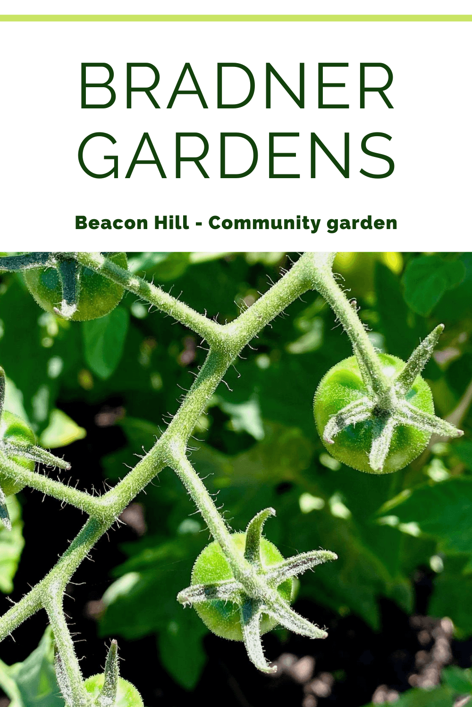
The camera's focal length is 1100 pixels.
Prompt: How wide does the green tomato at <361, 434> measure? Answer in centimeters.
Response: about 1.5 centimeters

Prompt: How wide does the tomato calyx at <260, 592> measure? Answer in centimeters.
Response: about 1.8 centimeters

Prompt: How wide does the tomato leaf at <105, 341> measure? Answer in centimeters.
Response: about 0.7 centimeters

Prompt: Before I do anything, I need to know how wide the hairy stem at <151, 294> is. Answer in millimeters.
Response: about 2 millimeters

